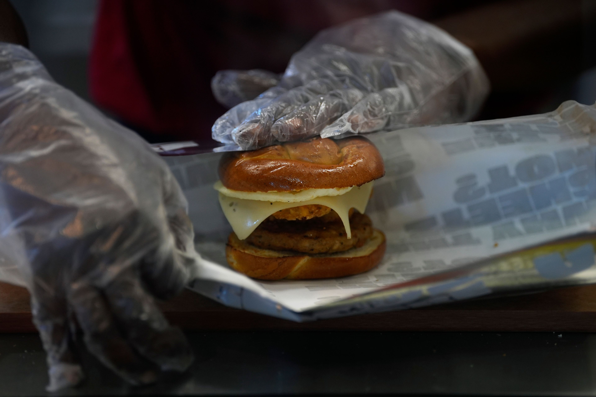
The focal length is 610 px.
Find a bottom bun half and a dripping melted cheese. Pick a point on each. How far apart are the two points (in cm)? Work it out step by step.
Bottom bun half: at (303, 262), depth ~ 37.1 cm
Dripping melted cheese: at (263, 209), depth ~ 37.3 cm
Offset across the image ~ 4.1 cm
Depth offset = 37.3 - 37.1 = 0.2 cm
Total distance = sqrt(offset across the image**2 + depth offset**2) = sqrt(4.1**2 + 0.2**2) = 4.1 cm
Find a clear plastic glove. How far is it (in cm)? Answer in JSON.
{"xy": [362, 85], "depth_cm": 45.0}
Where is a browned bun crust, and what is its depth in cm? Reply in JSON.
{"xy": [303, 166], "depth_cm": 35.6}
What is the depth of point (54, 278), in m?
0.29
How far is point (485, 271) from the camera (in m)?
0.30
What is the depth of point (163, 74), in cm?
60.7
